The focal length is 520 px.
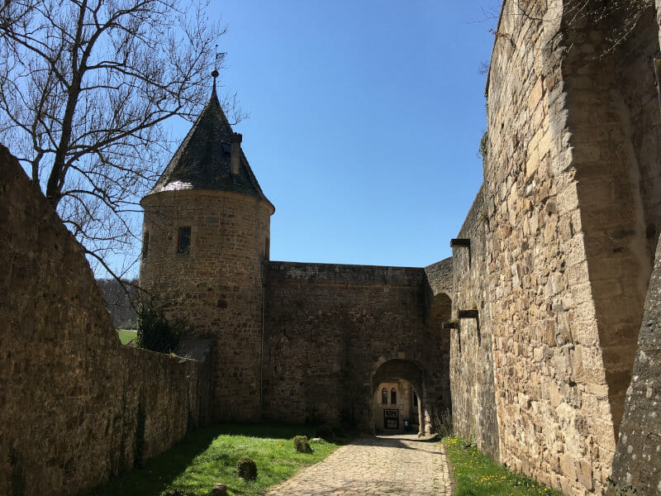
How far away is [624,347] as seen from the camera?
347 centimetres

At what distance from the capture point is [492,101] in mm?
6742

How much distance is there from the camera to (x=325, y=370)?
58.9ft

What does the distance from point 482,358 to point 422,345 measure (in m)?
8.76

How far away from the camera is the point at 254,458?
30.8 ft

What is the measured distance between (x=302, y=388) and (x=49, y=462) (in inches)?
504

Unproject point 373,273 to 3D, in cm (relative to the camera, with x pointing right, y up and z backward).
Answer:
(157, -93, -1905)

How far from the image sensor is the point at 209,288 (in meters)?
16.3

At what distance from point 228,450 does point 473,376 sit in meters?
5.26

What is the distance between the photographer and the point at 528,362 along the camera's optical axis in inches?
211

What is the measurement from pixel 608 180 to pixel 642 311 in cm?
95

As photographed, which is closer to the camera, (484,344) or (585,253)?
(585,253)

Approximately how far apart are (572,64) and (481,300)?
6.74 metres

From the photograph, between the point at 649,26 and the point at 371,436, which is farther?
the point at 371,436

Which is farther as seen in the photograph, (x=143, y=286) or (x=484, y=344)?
(x=143, y=286)

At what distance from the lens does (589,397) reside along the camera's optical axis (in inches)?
148

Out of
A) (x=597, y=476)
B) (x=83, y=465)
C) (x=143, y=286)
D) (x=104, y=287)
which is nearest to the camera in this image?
(x=597, y=476)

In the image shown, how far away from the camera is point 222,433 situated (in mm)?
13070

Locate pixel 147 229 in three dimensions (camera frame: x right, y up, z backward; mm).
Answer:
(-6113, 621, -17266)

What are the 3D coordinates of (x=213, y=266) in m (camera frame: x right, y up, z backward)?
(-3.72, -0.59, -16.44)

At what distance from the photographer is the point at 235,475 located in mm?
7910

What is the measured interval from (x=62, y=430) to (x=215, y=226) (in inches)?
447

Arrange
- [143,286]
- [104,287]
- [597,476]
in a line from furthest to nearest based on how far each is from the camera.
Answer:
[143,286], [104,287], [597,476]
